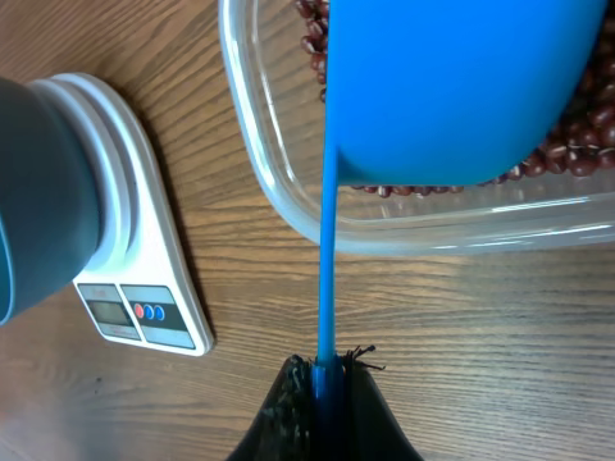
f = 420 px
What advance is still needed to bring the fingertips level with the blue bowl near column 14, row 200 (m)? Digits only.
0.129
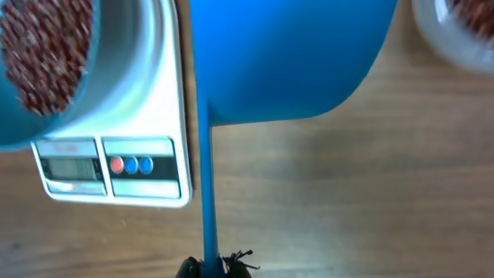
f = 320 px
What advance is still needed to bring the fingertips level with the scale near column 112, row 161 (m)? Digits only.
0.174
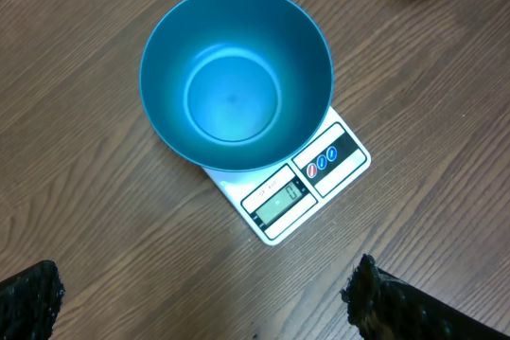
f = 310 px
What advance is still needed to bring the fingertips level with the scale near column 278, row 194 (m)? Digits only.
0.217
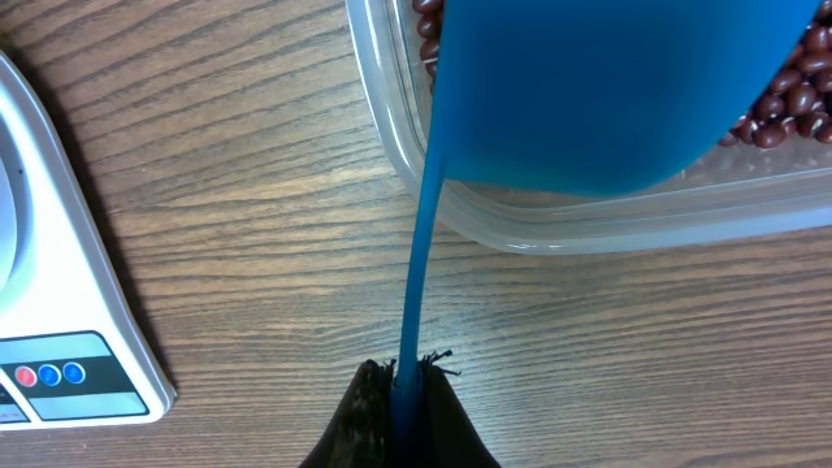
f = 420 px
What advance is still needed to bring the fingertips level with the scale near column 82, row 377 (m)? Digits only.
0.084
